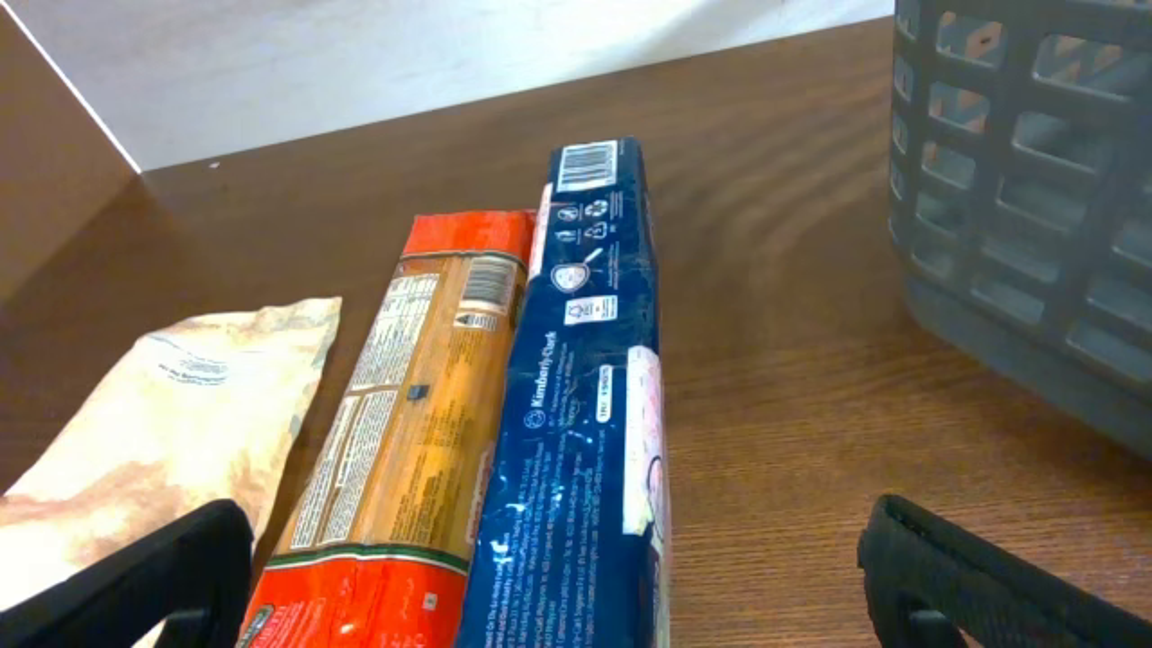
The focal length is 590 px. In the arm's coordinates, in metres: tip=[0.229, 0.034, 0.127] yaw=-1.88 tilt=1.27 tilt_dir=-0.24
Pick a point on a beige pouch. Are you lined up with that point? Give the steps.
Beige pouch: at (153, 423)
Spot straight below the gripper: below the picture
Error right in the picture ≈ -0.262 m
Error up in the picture ≈ 0.144 m
Picture right, in the arm's axes = (cos(yaw), sin(yaw)) = (cos(-1.88), sin(-1.88)) = (-0.304, -0.953)
Picture up, in the arm's axes = (-sin(yaw), cos(yaw)) = (0.953, -0.304)
Move = error right * picture right + error up * picture up = -0.262 * (-0.304, -0.953) + 0.144 * (0.953, -0.304) = (0.217, 0.206) m
New position = tip + move = (0.229, 0.034) + (0.217, 0.206) = (0.446, 0.240) m
Distance to move = sqrt(0.217^2 + 0.206^2) = 0.299 m
Lined up (within 0.02 m)? 0.299 >= 0.02, so no
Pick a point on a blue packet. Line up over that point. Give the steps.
Blue packet: at (585, 414)
Spot straight below the gripper: below the picture
Error right in the picture ≈ -0.012 m
Error up in the picture ≈ 0.077 m
Picture right, in the arm's axes = (cos(yaw), sin(yaw)) = (cos(-1.88), sin(-1.88)) = (-0.304, -0.953)
Picture up, in the arm's axes = (-sin(yaw), cos(yaw)) = (0.953, -0.304)
Move = error right * picture right + error up * picture up = -0.012 * (-0.304, -0.953) + 0.077 * (0.953, -0.304) = (0.077, -0.012) m
New position = tip + move = (0.229, 0.034) + (0.077, -0.012) = (0.306, 0.022) m
Distance to move = sqrt(0.077^2 + (-0.012)^2) = 0.078 m
Lined up before the move (within 0.02 m)? 0.078 >= 0.02, so no
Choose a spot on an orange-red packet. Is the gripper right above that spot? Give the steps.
Orange-red packet: at (405, 432)
Spot straight below the gripper: below the picture
Error right in the picture ≈ -0.102 m
Error up in the picture ≈ 0.110 m
Picture right, in the arm's axes = (cos(yaw), sin(yaw)) = (cos(-1.88), sin(-1.88)) = (-0.304, -0.953)
Picture up, in the arm's axes = (-sin(yaw), cos(yaw)) = (0.953, -0.304)
Move = error right * picture right + error up * picture up = -0.102 * (-0.304, -0.953) + 0.110 * (0.953, -0.304) = (0.136, 0.064) m
New position = tip + move = (0.229, 0.034) + (0.136, 0.064) = (0.365, 0.098) m
Distance to move = sqrt(0.136^2 + 0.064^2) = 0.150 m
Lined up (within 0.02 m)? 0.150 >= 0.02, so no
